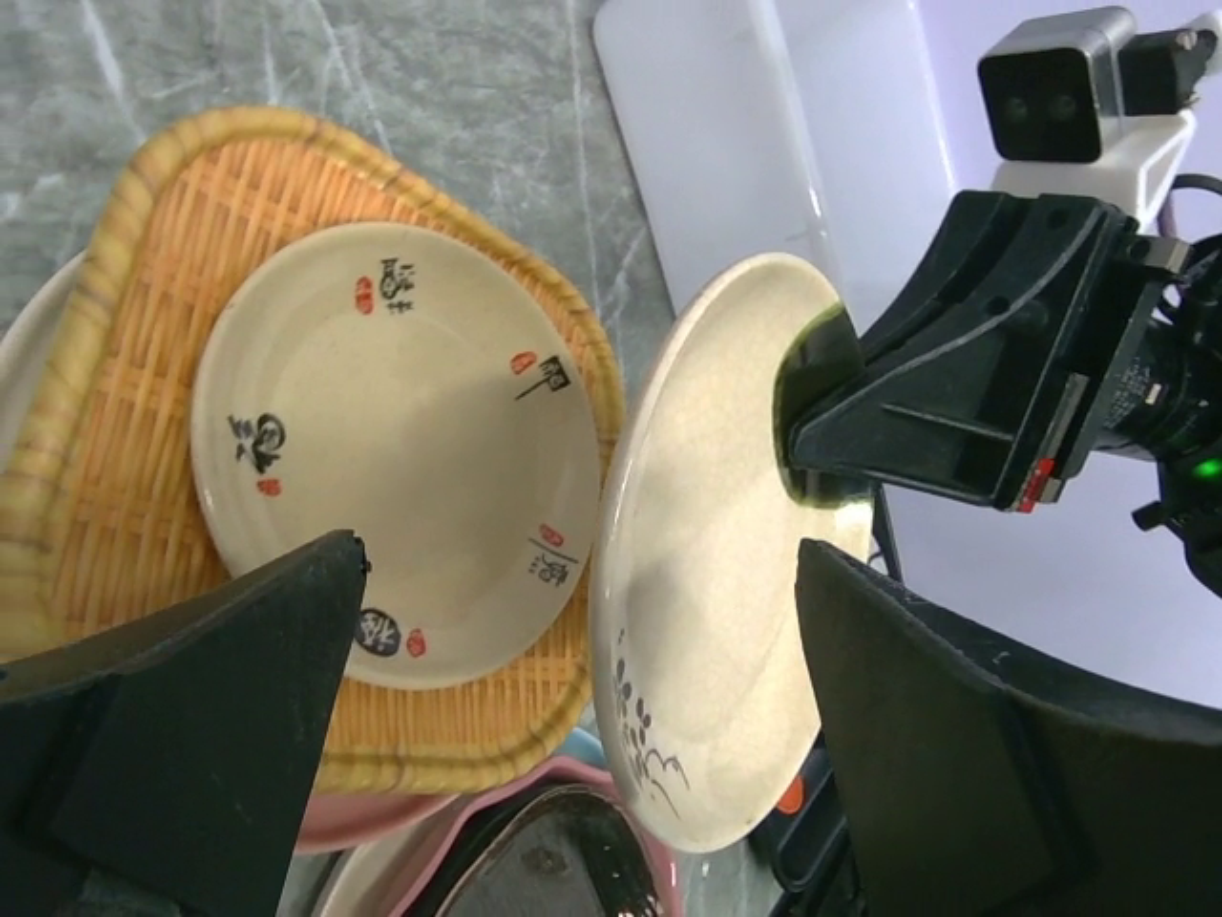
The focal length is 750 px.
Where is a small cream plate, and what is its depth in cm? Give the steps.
Location: (388, 390)
Edges: (231, 300), (567, 598)
Size in pixels = √((567 − 231)² + (598 − 300)²) = 449 px
Actual size ≈ 14.8 cm
Depth = focal length × actual size ÷ size in pixels = 750 × 14.8 ÷ 449 = 24.7 cm
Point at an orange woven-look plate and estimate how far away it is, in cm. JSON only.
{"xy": [104, 533], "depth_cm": 17.8}
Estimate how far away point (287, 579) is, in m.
0.11
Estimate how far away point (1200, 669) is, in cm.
69.1
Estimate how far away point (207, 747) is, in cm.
9.1
